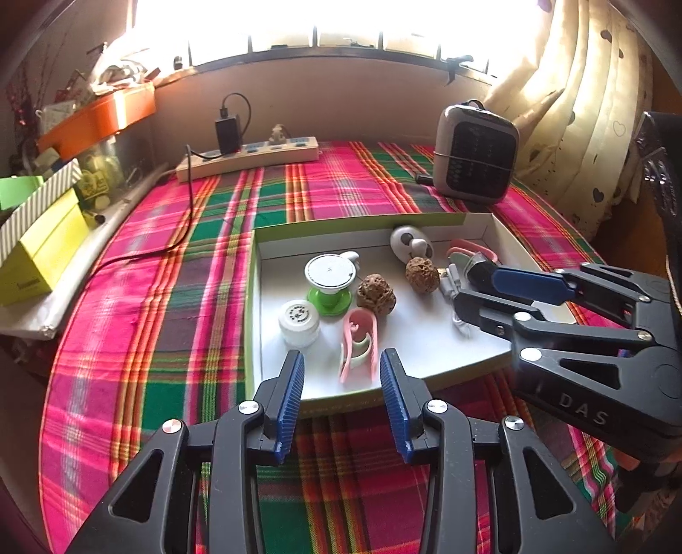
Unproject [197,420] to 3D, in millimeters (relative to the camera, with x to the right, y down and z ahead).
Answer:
(-91, 83, 134)

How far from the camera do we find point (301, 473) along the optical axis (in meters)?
0.12

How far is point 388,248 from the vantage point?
9.54 inches

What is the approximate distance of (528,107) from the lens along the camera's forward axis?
37.0 cm

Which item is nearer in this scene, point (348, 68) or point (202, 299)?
point (202, 299)

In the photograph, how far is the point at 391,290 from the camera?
17.7 centimetres

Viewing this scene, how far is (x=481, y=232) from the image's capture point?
25.4cm

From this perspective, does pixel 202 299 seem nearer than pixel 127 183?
Yes

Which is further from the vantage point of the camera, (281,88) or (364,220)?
(281,88)

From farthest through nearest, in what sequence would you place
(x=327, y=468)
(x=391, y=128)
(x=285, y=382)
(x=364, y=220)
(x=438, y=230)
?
1. (x=391, y=128)
2. (x=438, y=230)
3. (x=364, y=220)
4. (x=327, y=468)
5. (x=285, y=382)

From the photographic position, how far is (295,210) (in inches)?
11.39

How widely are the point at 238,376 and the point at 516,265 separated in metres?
0.26

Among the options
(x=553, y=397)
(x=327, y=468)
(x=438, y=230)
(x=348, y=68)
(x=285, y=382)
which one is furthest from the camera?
(x=348, y=68)

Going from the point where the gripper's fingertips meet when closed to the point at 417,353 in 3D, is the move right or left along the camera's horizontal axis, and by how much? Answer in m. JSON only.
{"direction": "right", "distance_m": 0.053}

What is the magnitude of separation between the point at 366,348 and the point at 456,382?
2.45 inches

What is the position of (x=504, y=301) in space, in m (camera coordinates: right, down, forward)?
(0.082, 0.006, 0.114)

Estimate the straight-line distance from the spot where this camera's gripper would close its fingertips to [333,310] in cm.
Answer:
6.1

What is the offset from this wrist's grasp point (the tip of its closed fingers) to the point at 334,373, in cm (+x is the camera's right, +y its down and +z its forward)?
(-0.4, 1.8, 3.0)

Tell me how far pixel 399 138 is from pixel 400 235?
443mm

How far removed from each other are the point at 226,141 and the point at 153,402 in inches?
15.96

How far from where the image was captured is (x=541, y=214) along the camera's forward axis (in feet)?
1.12

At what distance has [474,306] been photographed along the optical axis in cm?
13.0

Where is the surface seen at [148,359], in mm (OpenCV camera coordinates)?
(-148, 54, 158)

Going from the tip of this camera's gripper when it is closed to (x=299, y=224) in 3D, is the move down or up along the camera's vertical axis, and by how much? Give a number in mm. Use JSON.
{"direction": "up", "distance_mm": 89}

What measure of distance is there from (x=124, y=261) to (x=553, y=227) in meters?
0.61

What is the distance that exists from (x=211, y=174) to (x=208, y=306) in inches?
11.79

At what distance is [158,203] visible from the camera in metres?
0.32
